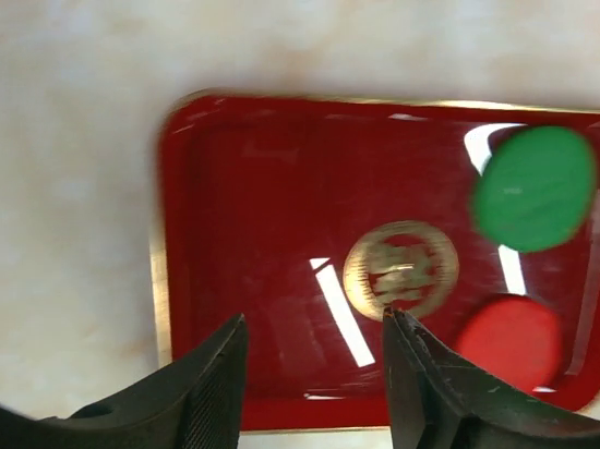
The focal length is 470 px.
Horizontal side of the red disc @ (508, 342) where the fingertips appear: left
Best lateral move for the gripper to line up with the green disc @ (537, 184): right.
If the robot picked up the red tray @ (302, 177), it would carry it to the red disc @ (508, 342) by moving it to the right in the frame.
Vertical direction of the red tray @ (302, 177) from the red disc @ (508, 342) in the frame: up
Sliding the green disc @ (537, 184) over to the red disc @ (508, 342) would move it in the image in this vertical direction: down.
